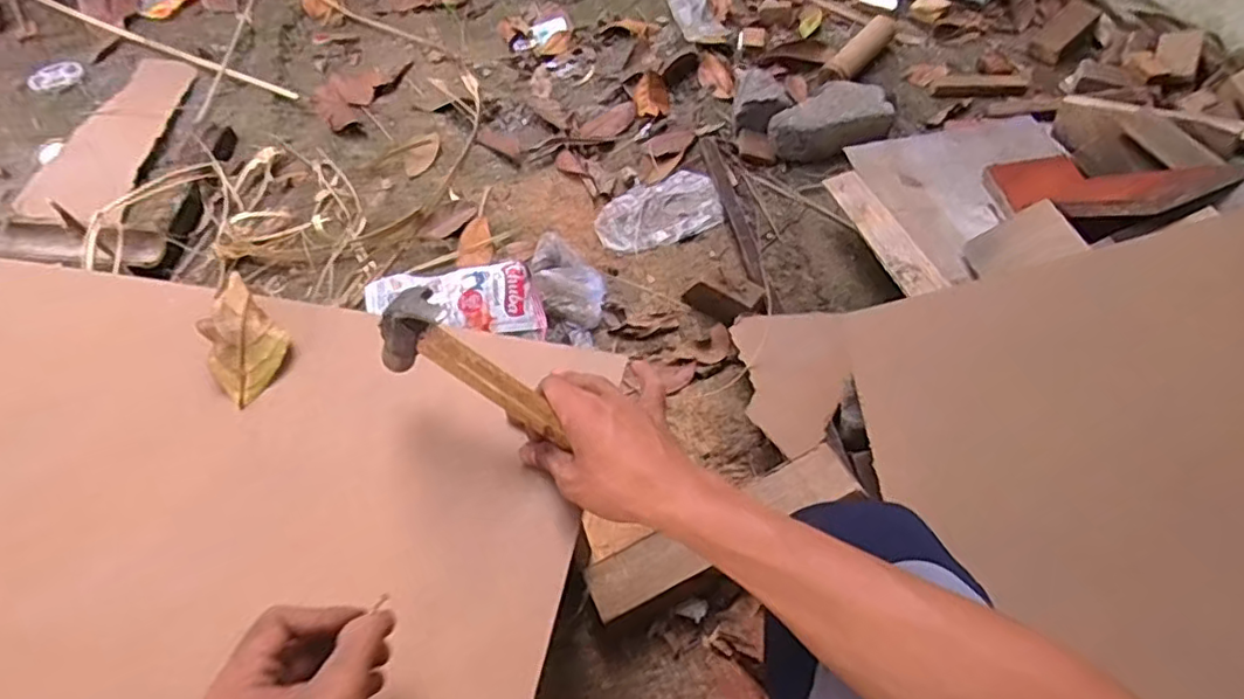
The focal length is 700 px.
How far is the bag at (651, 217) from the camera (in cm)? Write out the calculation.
Opposite edges: (596, 235), (718, 193)
Physical size ≈ 19.7 cm
Apparent size = √((718 - 596)² + (235 - 193)²) = 129 px
Distance from the camera = focal length · physical size / apparent size = 700 · 19.7 / 129 = 106.9 cm
